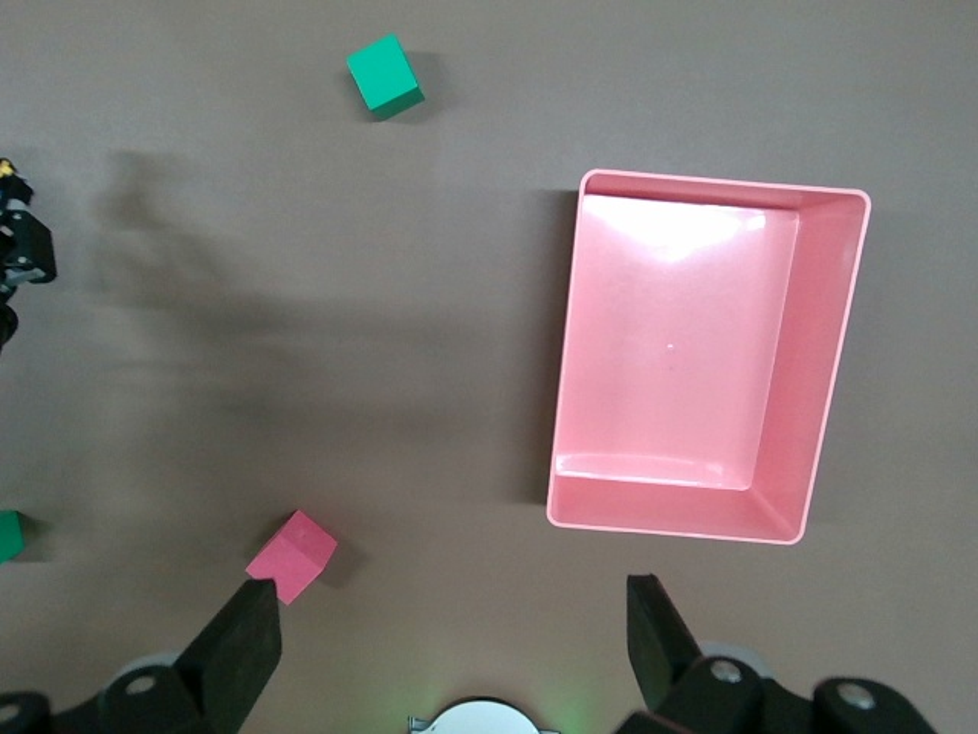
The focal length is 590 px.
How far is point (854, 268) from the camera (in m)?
0.494
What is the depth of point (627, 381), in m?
0.624
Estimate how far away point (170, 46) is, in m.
0.569
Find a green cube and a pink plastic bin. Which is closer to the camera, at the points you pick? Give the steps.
Green cube: at (382, 72), depth ≈ 51.8 cm
Pink plastic bin: at (711, 286), depth ≈ 59.9 cm
Comparison: 51.8 < 59.9
Closer: green cube
